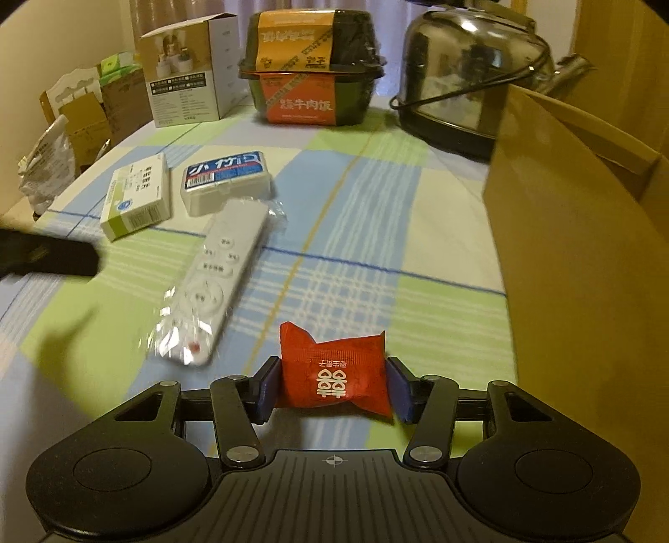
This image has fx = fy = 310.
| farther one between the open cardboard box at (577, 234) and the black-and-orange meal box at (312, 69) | black-and-orange meal box |
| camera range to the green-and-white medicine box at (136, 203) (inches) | 9.8 |
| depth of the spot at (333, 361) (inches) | 5.0 |
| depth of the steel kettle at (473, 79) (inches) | 11.3 |
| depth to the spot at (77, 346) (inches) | 6.9 |
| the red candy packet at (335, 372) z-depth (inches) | 5.0 |
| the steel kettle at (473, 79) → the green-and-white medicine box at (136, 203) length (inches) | 15.6 |
